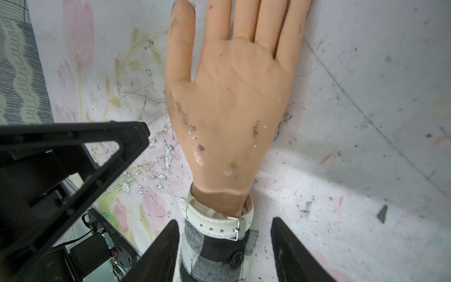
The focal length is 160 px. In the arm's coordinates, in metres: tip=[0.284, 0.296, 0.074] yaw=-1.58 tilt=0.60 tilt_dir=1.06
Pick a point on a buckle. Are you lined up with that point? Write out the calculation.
Buckle: pixel (240, 229)
Going straight down, the gripper lands at: (243, 204)
Offset right in the image ≈ 0.001 m
Offset up in the image ≈ -0.014 m
Image right, in the arm's axes = (cos(yaw), sin(yaw)) = (cos(-1.58), sin(-1.58)) = (-0.009, -1.000)
Image up, in the arm's axes = (-sin(yaw), cos(yaw)) = (1.000, -0.009)
Move = offset right * image right + offset up * image up = 0.001 * (-0.009, -1.000) + (-0.014) * (1.000, -0.009) = (-0.014, -0.001) m
Goal = tip + move = (0.284, 0.296) + (-0.014, -0.001) = (0.270, 0.295) m
Length of the move = sqrt((-0.014)^2 + (-0.001)^2) = 0.014 m
Lined up (within 0.02 m)? 0.014 < 0.02, so yes
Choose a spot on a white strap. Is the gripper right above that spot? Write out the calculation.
White strap: pixel (219, 226)
Going straight down, the gripper lands at: (243, 204)
Offset right in the image ≈ -0.009 m
Offset up in the image ≈ -0.009 m
Image right, in the arm's axes = (cos(yaw), sin(yaw)) = (cos(-1.58), sin(-1.58)) = (-0.009, -1.000)
Image up, in the arm's axes = (-sin(yaw), cos(yaw)) = (1.000, -0.009)
Move = offset right * image right + offset up * image up = -0.009 * (-0.009, -1.000) + (-0.009) * (1.000, -0.009) = (-0.009, 0.009) m
Goal = tip + move = (0.284, 0.296) + (-0.009, 0.009) = (0.275, 0.305) m
Length of the move = sqrt((-0.009)^2 + 0.009^2) = 0.013 m
Lined up (within 0.02 m)? 0.013 < 0.02, so yes
